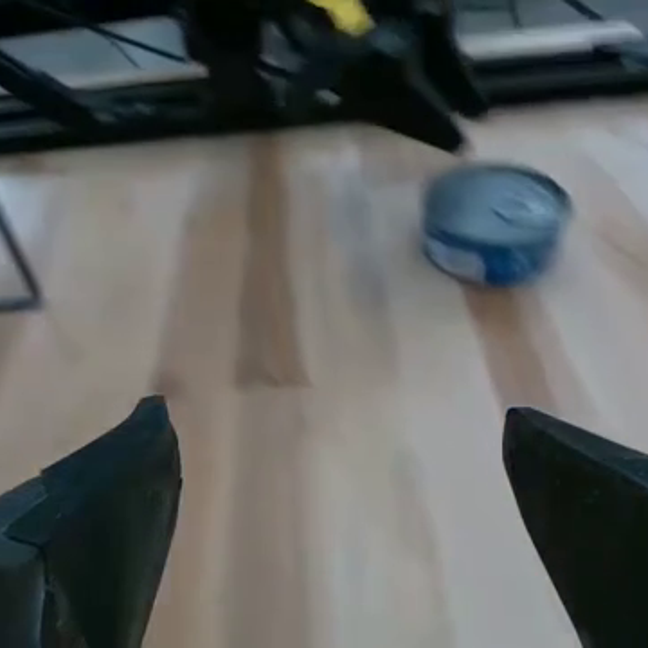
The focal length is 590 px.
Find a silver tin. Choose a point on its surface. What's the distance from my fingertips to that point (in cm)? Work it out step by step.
Where the fingertips would meet: pixel (351, 427), depth ≈ 10.9 cm
Silver tin: pixel (495, 224), depth ≈ 33.7 cm
Ahead = object depth − fingertip depth = 33.7 − 10.9 = 22.8 cm
Right of the fingertips ≈ 10.5 cm
Down from the fingertips ≈ -7.8 cm
Straight-line distance = √(ahead² + right² + down²) = √(22.8² + 10.5² + (-7.8)²) = 26.3 cm
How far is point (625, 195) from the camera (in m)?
0.400
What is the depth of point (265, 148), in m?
0.492
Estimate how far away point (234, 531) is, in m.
0.245
